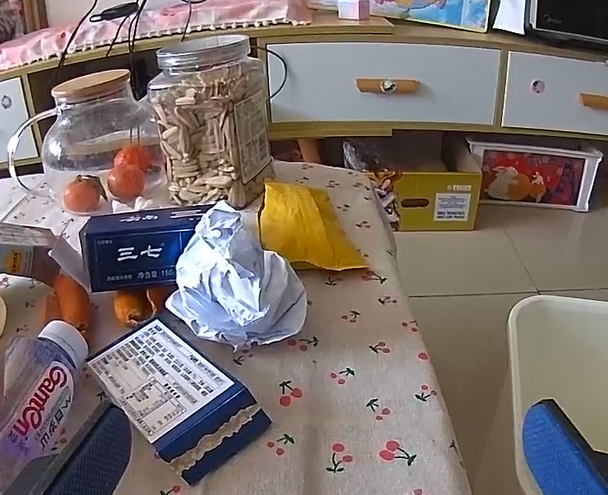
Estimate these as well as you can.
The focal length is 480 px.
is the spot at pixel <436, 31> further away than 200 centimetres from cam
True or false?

False

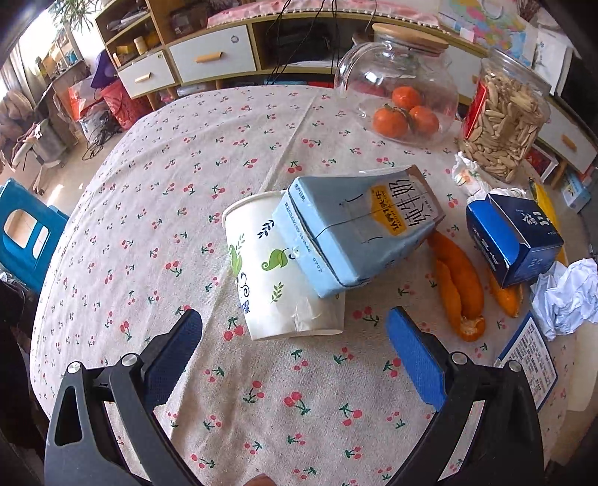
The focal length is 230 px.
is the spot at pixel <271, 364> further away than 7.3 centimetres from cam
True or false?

True

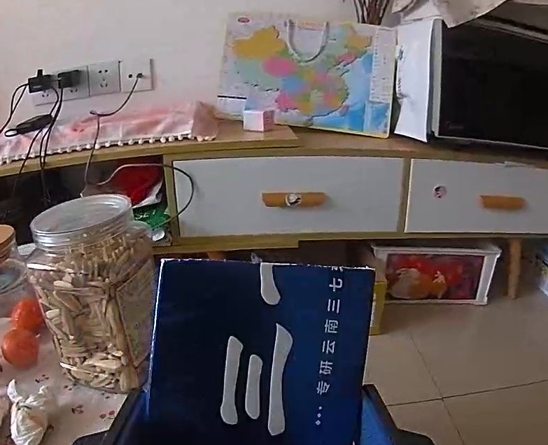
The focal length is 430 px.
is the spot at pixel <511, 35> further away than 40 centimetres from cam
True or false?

True

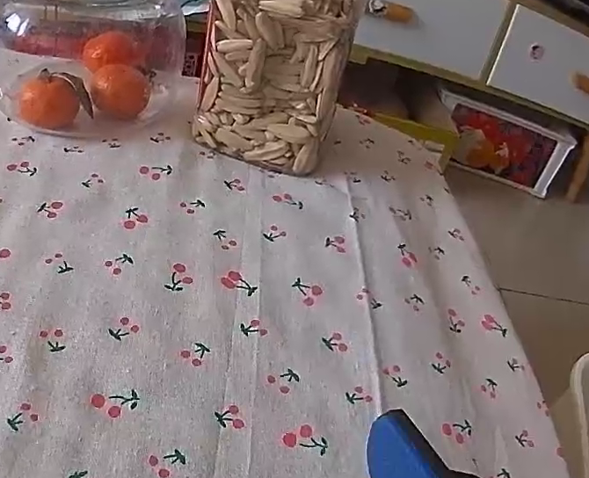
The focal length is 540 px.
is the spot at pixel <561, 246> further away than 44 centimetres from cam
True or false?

True

